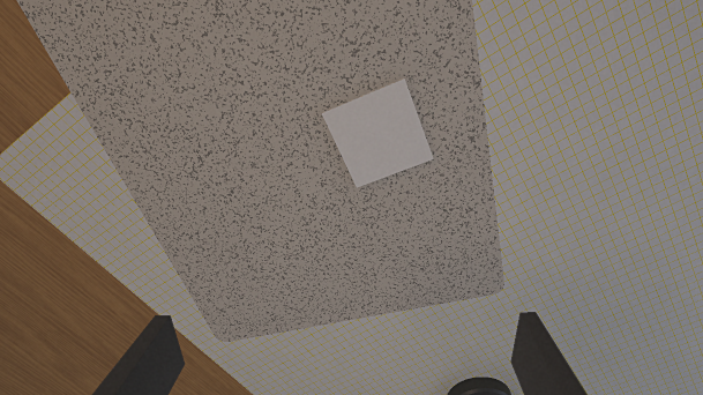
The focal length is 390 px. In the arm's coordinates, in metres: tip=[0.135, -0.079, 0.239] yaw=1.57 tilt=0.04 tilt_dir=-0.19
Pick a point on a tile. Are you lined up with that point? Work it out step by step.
Tile: pixel (379, 133)
Spot straight below the gripper: (365, 120)
Offset right in the picture ≈ 0.013 m
Offset up in the picture ≈ -0.013 m
Picture right, in the arm's axes = (cos(yaw), sin(yaw)) = (cos(1.57), sin(1.57)) = (0.001, 1.000)
Picture up, in the arm's axes = (-sin(yaw), cos(yaw)) = (-1.000, 0.001)
Move = offset right × picture right + offset up × picture up = 0.013 × (0.001, 1.000) + (-0.013) × (-1.000, 0.001) = (0.013, 0.013) m
Goal = tip + move = (0.135, -0.079) + (0.013, 0.013) = (0.148, -0.066) m
Distance to move = √(0.013² + 0.013²) = 0.018 m
Lined up (within 0.02 m)? 0.018 < 0.02, so yes
